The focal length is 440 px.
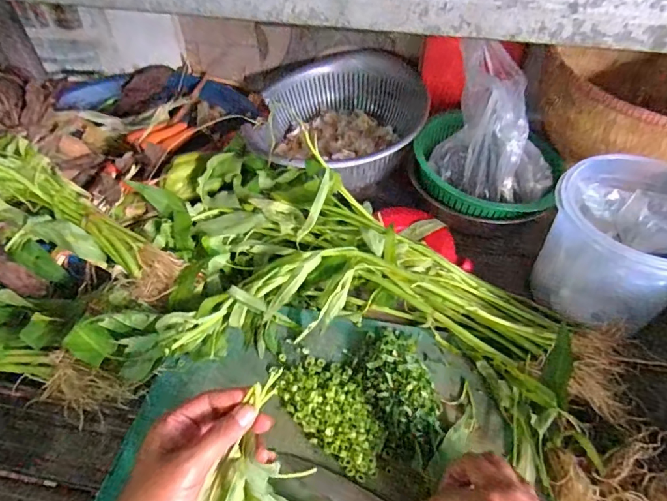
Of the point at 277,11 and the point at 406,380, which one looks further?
the point at 406,380

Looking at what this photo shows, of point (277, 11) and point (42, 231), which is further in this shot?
point (42, 231)

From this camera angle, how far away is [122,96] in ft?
2.86

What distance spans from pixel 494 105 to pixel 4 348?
609mm

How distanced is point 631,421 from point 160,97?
3.054ft

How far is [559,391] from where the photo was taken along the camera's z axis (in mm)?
473

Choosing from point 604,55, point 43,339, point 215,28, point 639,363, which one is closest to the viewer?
point 43,339

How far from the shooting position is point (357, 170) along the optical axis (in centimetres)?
66.0

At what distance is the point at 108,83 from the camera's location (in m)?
0.86

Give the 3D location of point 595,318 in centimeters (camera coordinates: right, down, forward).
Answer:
(31.3, 8.1, 53.1)

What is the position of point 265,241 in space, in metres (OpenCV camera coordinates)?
(-0.095, -0.012, 0.617)

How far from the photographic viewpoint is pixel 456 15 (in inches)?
7.80

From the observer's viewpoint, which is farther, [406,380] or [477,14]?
[406,380]

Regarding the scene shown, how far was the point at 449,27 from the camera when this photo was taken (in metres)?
0.20

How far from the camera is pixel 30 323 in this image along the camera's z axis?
473 mm

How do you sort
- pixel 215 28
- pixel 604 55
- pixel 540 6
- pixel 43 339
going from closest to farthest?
pixel 540 6
pixel 43 339
pixel 604 55
pixel 215 28

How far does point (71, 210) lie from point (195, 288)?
0.20 metres

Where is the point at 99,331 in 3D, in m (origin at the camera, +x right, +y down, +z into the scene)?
(-0.230, 0.080, 0.437)

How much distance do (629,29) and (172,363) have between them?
0.50 metres

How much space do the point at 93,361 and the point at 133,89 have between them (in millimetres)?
639

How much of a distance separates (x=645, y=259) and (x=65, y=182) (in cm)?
70.8

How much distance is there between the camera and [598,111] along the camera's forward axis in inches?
21.49

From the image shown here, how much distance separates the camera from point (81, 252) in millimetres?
558
